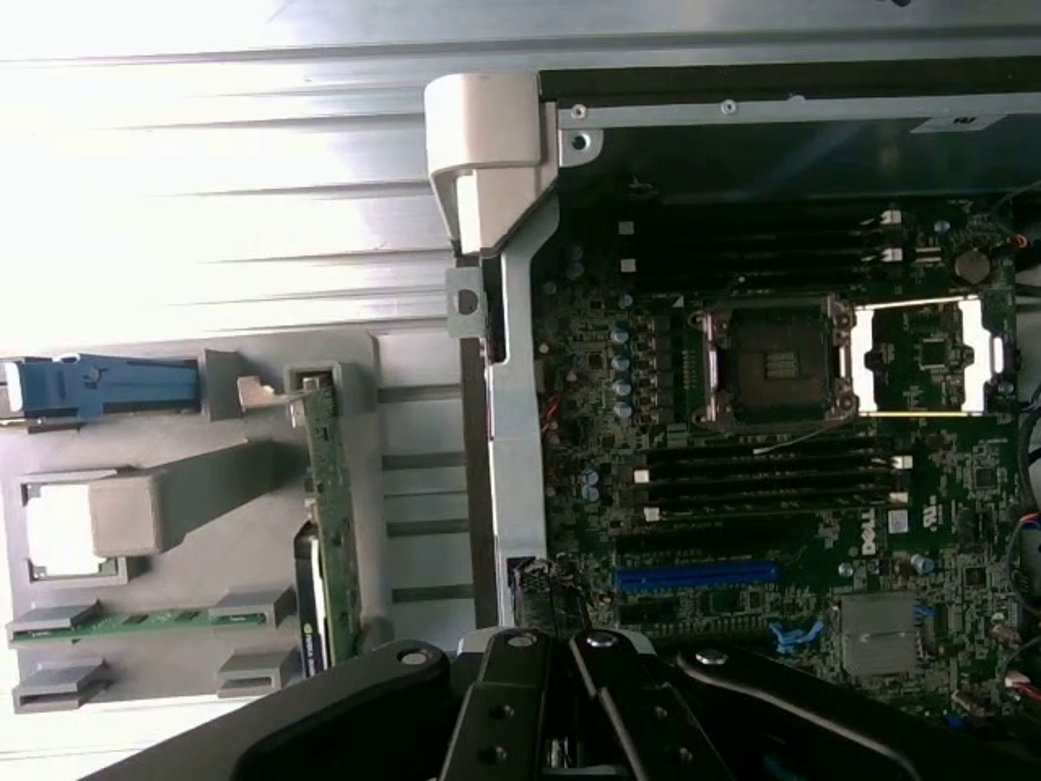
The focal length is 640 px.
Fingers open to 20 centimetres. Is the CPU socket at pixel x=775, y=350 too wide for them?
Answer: no
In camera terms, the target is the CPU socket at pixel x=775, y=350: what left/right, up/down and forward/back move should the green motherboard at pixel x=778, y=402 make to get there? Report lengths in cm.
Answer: 0.2 centimetres to the left, 2.9 centimetres up and 0.0 centimetres back
